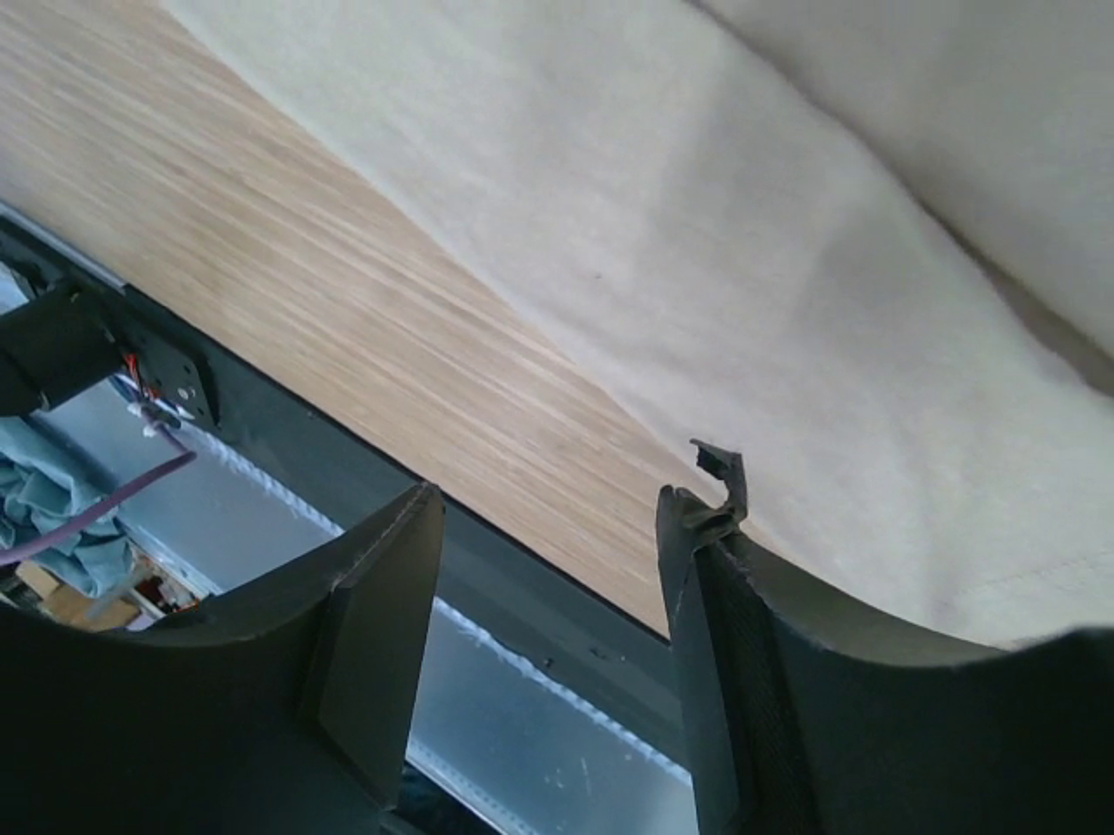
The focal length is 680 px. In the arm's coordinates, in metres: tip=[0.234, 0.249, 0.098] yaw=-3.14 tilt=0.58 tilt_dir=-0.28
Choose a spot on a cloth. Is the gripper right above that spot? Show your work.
Cloth: at (705, 242)
Spot straight below the gripper: (704, 316)
Gap right in the image ≈ -0.002 m
Gap up in the image ≈ 0.023 m
Image right, in the arm's axes = (cos(yaw), sin(yaw)) = (cos(-3.14), sin(-3.14)) = (-1.000, -0.002)
Image up, in the arm's axes = (-sin(yaw), cos(yaw)) = (0.002, -1.000)
Move = gap right · image right + gap up · image up = -0.002 · (-1.000, -0.002) + 0.023 · (0.002, -1.000) = (0.002, -0.023) m
Target = tip + move = (0.234, 0.249) + (0.002, -0.023) = (0.236, 0.226) m
Length of the move = √(0.002² + (-0.023)²) = 0.023 m
Lined up (within 0.02 m)? 0.023 ≥ 0.02, so no
